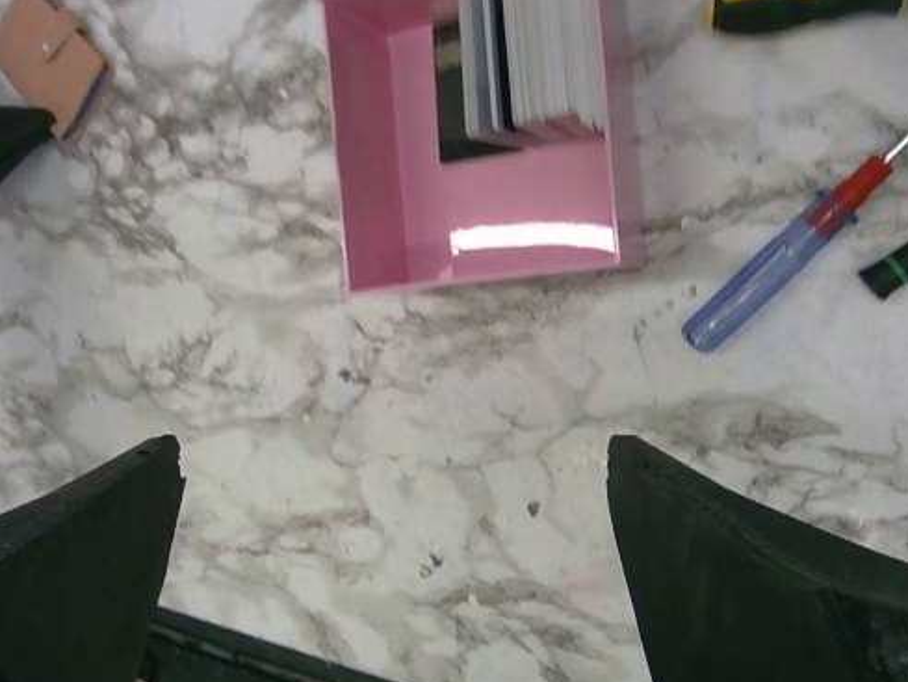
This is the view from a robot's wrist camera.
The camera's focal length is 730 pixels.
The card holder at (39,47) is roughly 111 mm across.
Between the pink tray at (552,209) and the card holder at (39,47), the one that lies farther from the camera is the card holder.
